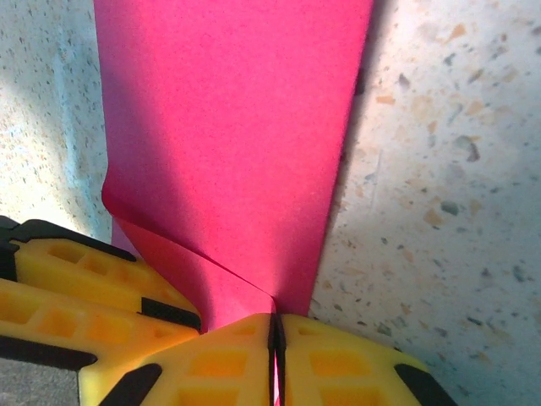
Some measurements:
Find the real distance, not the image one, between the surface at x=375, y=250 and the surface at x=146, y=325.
roughly 7 centimetres
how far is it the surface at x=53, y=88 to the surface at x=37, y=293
roughly 10 centimetres
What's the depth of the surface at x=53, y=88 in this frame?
roughly 14 centimetres
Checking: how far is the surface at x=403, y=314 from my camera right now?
roughly 7 centimetres
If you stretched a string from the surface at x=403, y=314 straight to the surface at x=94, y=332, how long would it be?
roughly 8 centimetres
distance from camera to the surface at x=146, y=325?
roughly 10 centimetres
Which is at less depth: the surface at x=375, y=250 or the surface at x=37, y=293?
the surface at x=375, y=250
